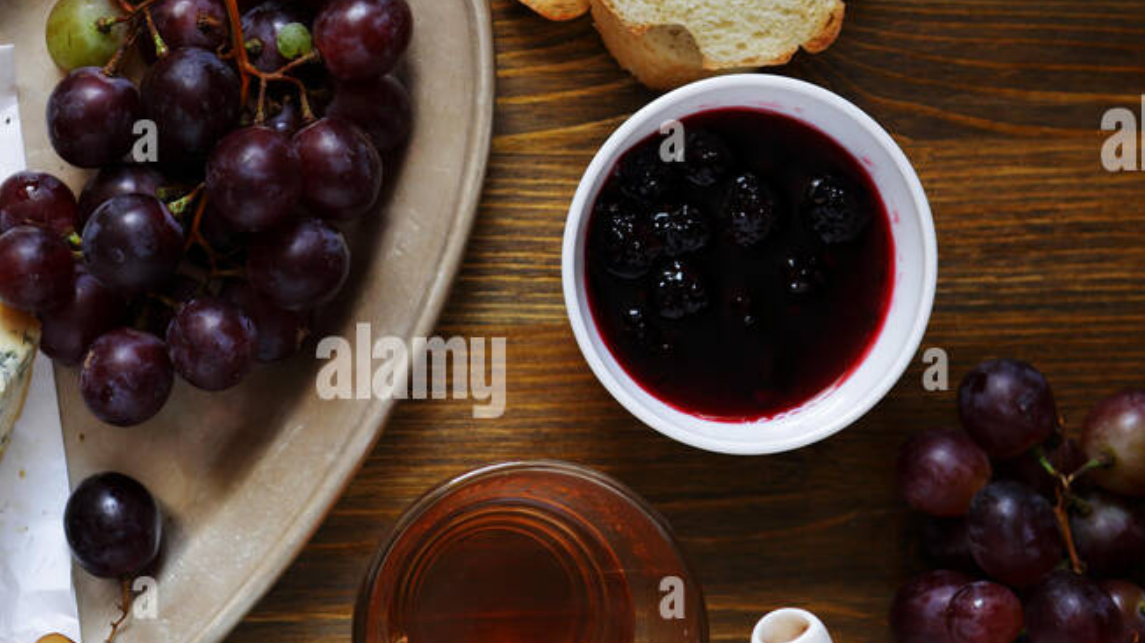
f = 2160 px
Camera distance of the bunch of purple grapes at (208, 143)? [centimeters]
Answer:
53.9 cm.
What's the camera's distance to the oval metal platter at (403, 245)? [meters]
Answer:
0.555 m.
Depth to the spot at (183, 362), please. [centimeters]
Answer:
53.5 cm.
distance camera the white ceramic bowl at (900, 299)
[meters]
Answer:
0.528 m.
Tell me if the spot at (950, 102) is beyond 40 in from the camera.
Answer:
No.
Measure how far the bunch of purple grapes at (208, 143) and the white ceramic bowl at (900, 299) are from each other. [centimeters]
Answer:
17.5 cm.
